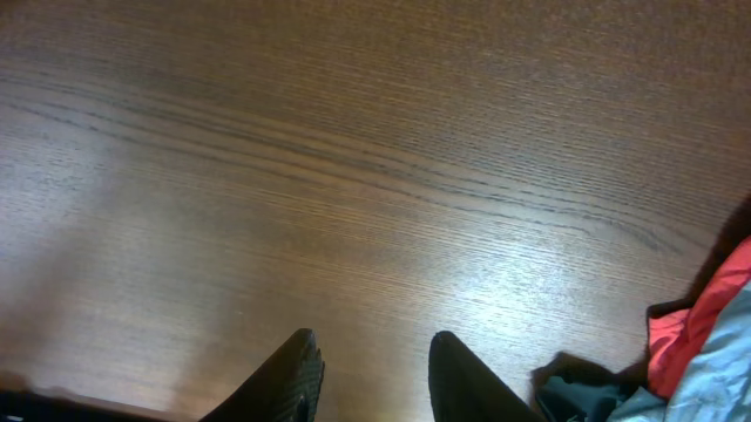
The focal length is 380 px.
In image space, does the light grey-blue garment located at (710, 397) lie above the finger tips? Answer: No.
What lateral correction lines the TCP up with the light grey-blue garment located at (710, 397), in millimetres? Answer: I'd say 235 mm right.
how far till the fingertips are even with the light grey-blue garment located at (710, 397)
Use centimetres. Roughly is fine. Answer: Estimated 12 cm.
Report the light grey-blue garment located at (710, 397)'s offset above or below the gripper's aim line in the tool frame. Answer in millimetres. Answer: You'd move 157 mm down.
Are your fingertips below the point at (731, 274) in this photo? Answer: Yes.
